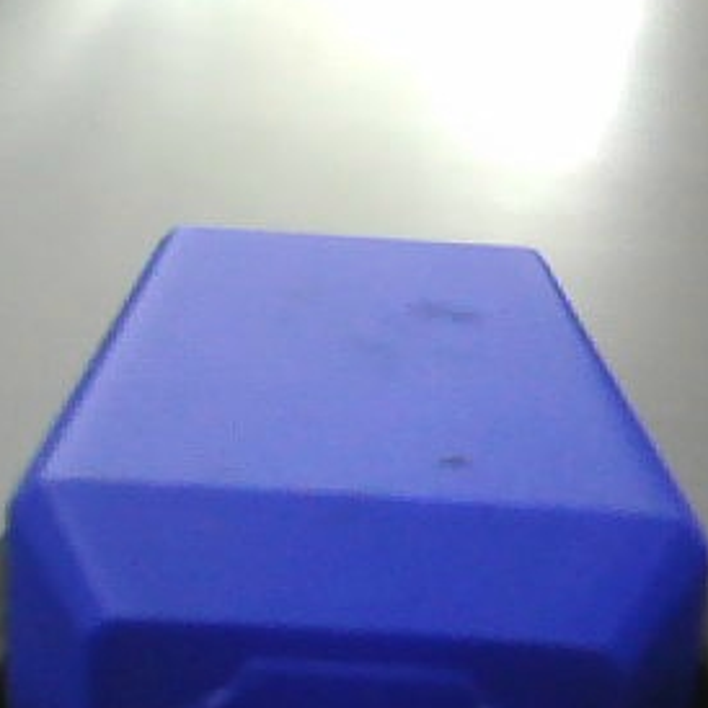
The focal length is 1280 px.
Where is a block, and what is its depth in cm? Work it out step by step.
Location: (350, 448)
Edge pixels: (9, 582), (706, 582)
Apparent size = 706 - 9 = 697 px
Real size ~ 4.7 cm
Depth = focal length * real size / apparent size = 1280 * 4.7 / 697 = 8.6 cm
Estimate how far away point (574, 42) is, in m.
2.489
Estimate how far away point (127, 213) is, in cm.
199.4
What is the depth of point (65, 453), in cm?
9.0
